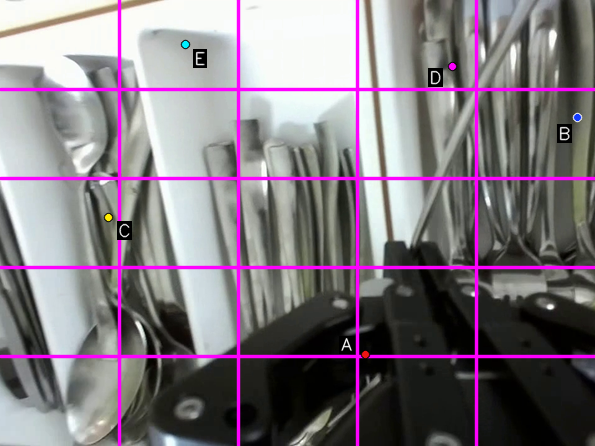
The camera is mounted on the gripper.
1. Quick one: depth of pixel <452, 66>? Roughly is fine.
about 9 inches
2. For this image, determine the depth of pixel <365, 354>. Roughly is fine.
about 5 inches
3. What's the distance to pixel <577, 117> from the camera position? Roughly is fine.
about 8 inches
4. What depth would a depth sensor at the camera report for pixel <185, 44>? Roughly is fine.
about 10 inches
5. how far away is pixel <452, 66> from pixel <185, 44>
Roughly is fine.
about 6 inches
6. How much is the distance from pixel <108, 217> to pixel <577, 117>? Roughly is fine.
about 11 inches
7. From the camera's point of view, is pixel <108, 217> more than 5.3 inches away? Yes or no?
yes
